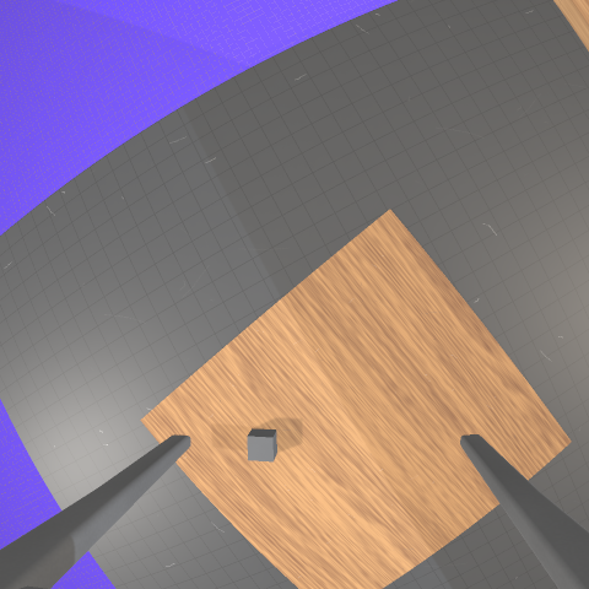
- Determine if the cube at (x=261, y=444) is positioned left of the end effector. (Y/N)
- Y
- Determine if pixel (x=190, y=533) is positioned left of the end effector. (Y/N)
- Y
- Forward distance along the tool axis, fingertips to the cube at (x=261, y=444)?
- Roughly 9.2 in.
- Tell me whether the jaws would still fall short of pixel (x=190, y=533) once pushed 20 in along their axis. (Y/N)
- N
